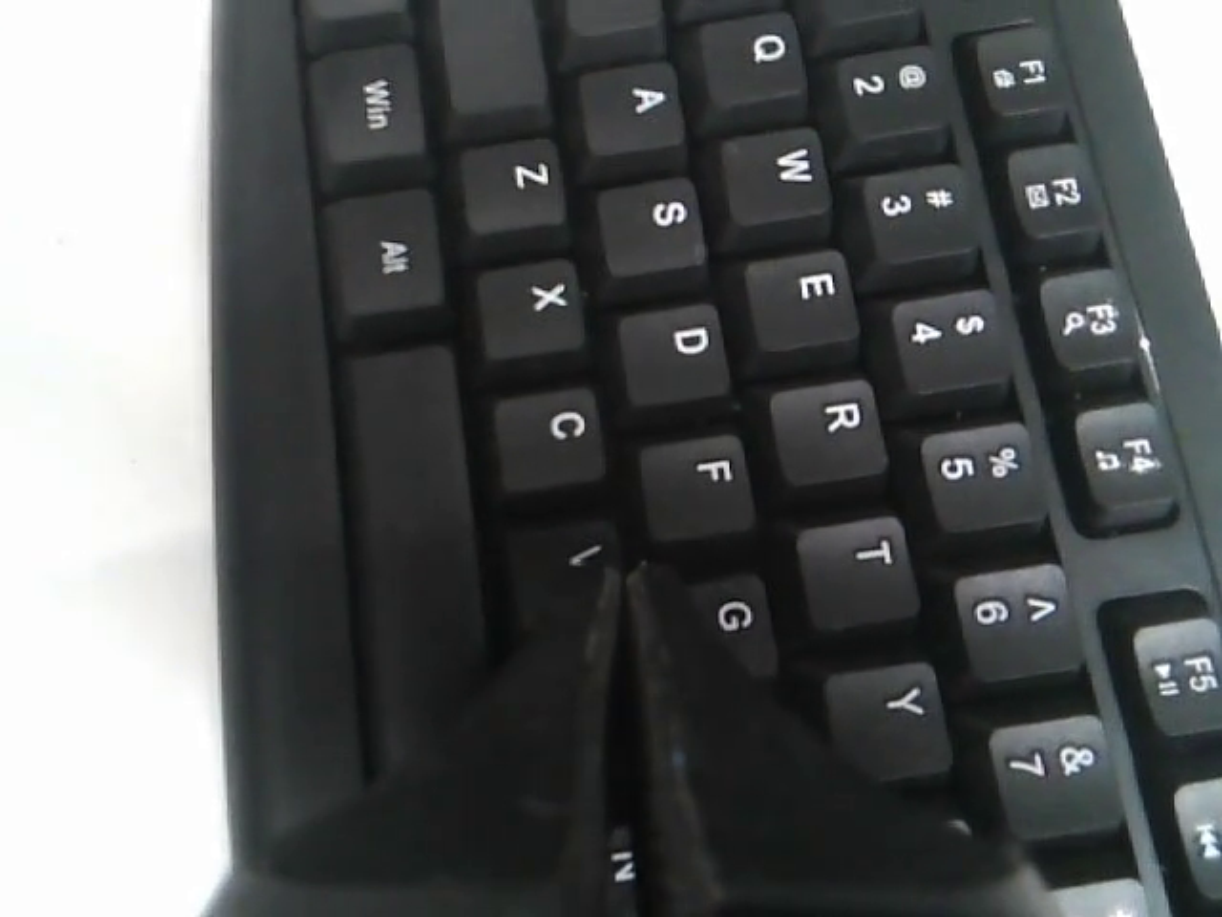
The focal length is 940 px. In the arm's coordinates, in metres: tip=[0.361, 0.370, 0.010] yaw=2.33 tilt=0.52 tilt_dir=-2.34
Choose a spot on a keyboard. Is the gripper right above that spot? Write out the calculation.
Keyboard: at (669, 213)
Spot straight below the gripper: (621, 683)
Offset right in the image ~ 0.006 m
Offset up in the image ~ 0.065 m
Image right, in the arm's axes = (cos(yaw), sin(yaw)) = (cos(2.33), sin(2.33)) = (-0.688, 0.725)
Image up, in the arm's axes = (-sin(yaw), cos(yaw)) = (-0.725, -0.688)
Move = offset right * image right + offset up * image up = 0.006 * (-0.688, 0.725) + 0.065 * (-0.725, -0.688) = (-0.051, -0.040) m
Goal = tip + move = (0.361, 0.370) + (-0.051, -0.040) = (0.310, 0.330) m
Distance to move = sqrt((-0.051)**2 + (-0.040)**2) = 0.065 m
Lined up (within 0.02 m)? 0.065 >= 0.02, so no
